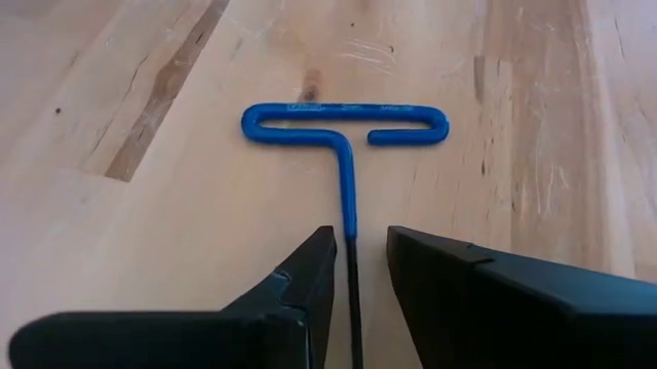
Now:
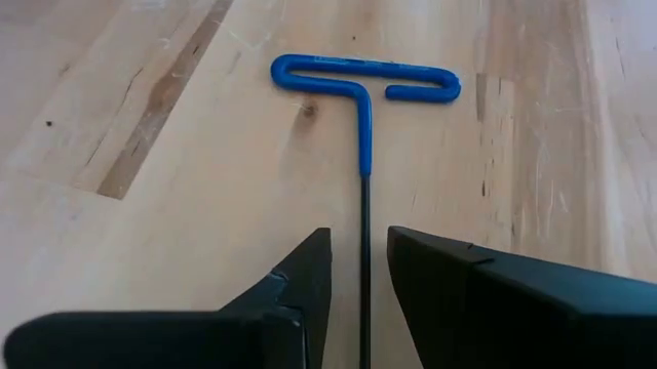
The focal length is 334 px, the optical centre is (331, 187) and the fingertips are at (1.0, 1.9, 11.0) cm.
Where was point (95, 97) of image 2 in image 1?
[102, 85]
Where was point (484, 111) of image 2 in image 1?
[482, 93]
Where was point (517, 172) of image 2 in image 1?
[517, 150]
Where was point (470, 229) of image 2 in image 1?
[470, 205]
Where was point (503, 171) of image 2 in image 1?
[502, 150]
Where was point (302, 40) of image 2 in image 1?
[301, 28]
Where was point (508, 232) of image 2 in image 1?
[509, 207]
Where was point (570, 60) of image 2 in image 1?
[568, 41]
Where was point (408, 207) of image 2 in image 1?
[408, 184]
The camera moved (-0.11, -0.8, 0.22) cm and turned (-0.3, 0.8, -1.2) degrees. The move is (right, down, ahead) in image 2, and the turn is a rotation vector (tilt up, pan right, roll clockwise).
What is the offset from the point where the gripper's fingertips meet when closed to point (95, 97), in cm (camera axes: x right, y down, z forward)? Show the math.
Same point in image 1: (102, 85)
Lens distortion: small
Corrected for the turn = (102, 85) rotated by (0.3, -0.8, 1.2) degrees = (97, 77)
Parallax in y = 77 - 97 = -20 px
Pixels from centre = 77 - 187 = -110 px
Depth = (focal length * move down - pixels from centre * move ahead) / parallax = (334 * (-0.8) - (-110) * 0.22) / (-20) = (-267.2 - (-24.2)) / (-20) = -243 / (-20) = 12.2 cm
Right of the camera = (x - centre x) * depth / focal length = (95 - 331) * 12.2 / 334 = -8.6 cm
Down from the camera = (y - centre y) * depth / focal length = (97 - 187) * 12.2 / 334 = -3.3 cm
Offset = (right, down, depth) - fingertips = (-8.6, -3.3, 12.2) - (1.0, 1.9, 11.0) = (-9.6, -5.2, 1.2) cm
If I closed now, would that point be between the fingertips? no
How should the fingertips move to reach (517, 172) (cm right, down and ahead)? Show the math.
Same point in image 1: (517, 150)
Lens distortion: small
Corrected for the turn = (517, 150) rotated by (0.3, -0.8, 1.2) degrees = (512, 152)
Parallax in y = 152 - 172 = -20 px
Pixels from centre = 152 - 187 = -35 px
Depth = (focal length * move down - pixels from centre * move ahead) / parallax = (334 * (-0.8) - (-35) * 0.22) / (-20) = (-267.2 - (-7.7)) / (-20) = -259.5 / (-20) = 13.0 cm
Right of the camera = (x - centre x) * depth / focal length = (517 - 331) * 13.0 / 334 = 7.2 cm
Down from the camera = (y - centre y) * depth / focal length = (172 - 187) * 13.0 / 334 = -0.6 cm
Offset = (right, down, depth) - fingertips = (7.2, -0.6, 13.0) - (1.0, 1.9, 11.0) = (6.2, -2.5, 2.0) cm
If I closed now, would that point be between the fingertips? no
